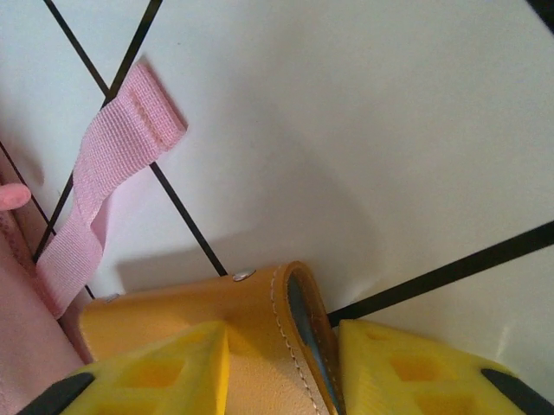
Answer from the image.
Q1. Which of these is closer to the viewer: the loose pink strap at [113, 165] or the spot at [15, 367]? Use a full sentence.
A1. In this photo, of the loose pink strap at [113, 165] and the spot at [15, 367], the one closer to the camera is the loose pink strap at [113, 165].

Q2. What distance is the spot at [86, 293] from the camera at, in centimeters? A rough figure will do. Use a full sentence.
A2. From the lens, the spot at [86, 293] is about 18 cm away.

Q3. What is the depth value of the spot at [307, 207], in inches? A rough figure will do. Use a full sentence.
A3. The spot at [307, 207] has a depth from the camera of 3 in.

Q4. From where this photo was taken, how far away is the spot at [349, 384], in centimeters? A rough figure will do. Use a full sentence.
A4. The camera sees the spot at [349, 384] at a depth of 8 cm.

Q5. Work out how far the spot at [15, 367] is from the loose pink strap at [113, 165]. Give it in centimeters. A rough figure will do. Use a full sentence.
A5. The 3D distance between the spot at [15, 367] and the loose pink strap at [113, 165] comes to 10 cm.

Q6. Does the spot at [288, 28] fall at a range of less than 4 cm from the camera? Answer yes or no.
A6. no

